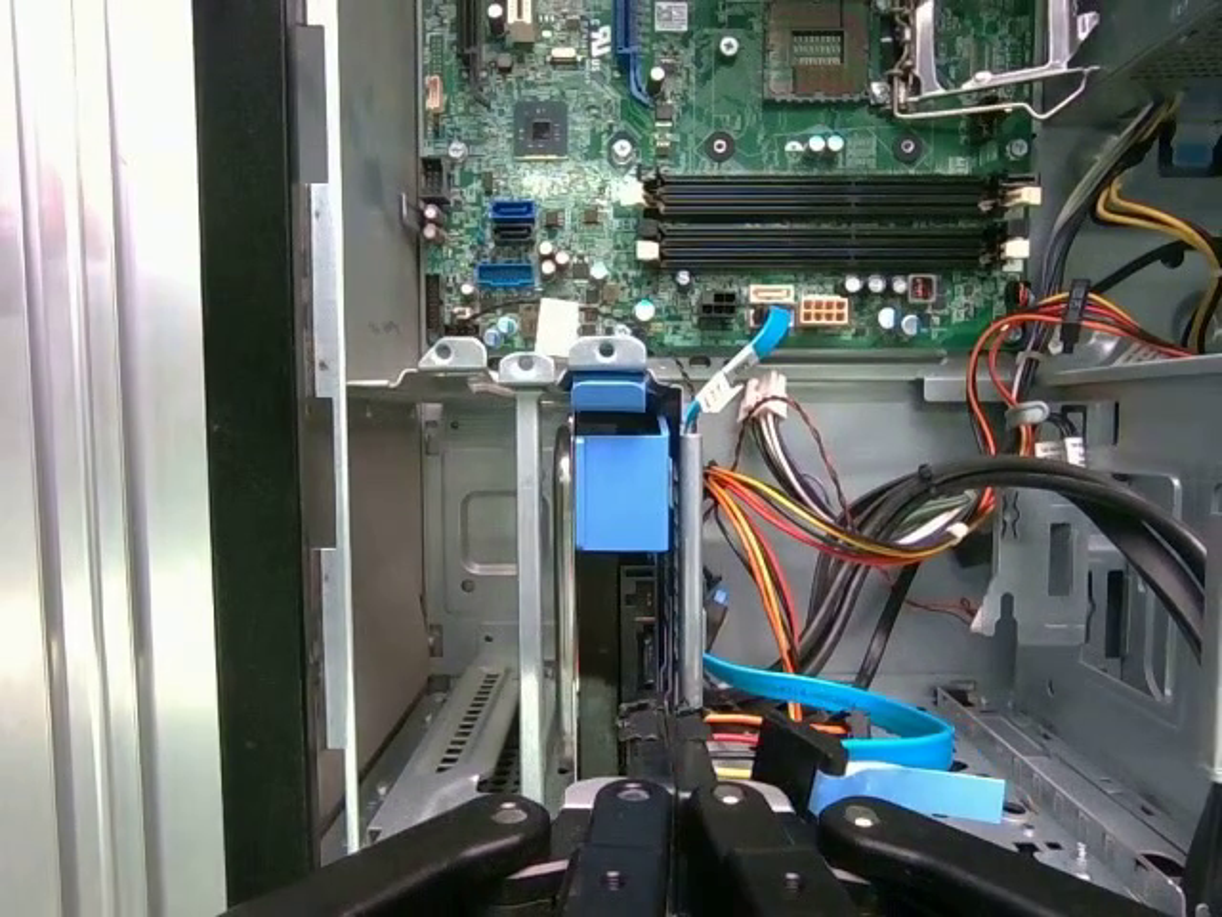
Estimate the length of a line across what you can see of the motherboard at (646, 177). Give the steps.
Actual size ≈ 23.4 cm
Endpoints: (422, 177), (1028, 177)
Size in pixels = 1028 − 422 = 606 px
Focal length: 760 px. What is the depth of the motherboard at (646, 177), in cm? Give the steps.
Depth = focal length × actual size / size in pixels = 760 × 23.4 / 606 = 29.3 cm
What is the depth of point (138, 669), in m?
0.333
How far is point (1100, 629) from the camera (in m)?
0.313
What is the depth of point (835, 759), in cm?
12.6
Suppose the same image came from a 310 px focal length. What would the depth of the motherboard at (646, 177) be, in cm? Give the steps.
Depth = focal length × actual size / size in pixels = 310 × 23.4 / 606 = 12.0 cm
